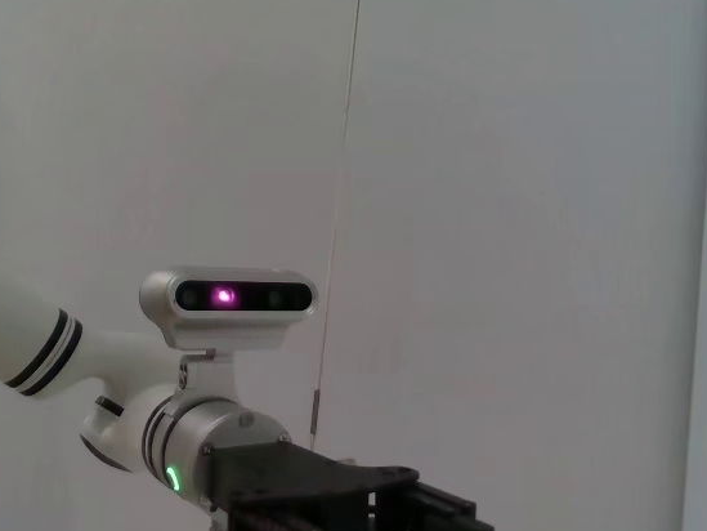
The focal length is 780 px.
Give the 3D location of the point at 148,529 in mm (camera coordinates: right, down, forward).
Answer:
(-165, 213, 630)

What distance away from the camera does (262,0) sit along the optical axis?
0.640m

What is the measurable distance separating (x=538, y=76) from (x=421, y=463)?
361 mm

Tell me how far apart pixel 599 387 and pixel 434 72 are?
1.104 ft

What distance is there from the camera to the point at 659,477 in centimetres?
77.9

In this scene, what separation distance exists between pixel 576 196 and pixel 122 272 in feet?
1.361

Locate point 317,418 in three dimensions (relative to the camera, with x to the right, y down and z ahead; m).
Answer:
(-0.031, 0.133, 0.676)

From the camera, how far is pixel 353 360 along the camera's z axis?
27.07 inches

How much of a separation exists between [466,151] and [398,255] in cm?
11.1

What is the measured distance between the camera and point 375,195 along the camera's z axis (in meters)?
0.679

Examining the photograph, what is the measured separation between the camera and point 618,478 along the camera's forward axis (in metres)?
0.769

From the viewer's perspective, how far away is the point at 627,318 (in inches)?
29.83

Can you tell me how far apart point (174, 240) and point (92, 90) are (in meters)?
0.133

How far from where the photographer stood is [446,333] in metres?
0.708

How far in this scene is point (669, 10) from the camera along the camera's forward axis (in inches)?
29.24

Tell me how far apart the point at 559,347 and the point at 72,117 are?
0.475m

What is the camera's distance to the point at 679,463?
78.4cm

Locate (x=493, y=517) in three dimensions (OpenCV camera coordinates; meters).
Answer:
(0.130, 0.233, 0.726)
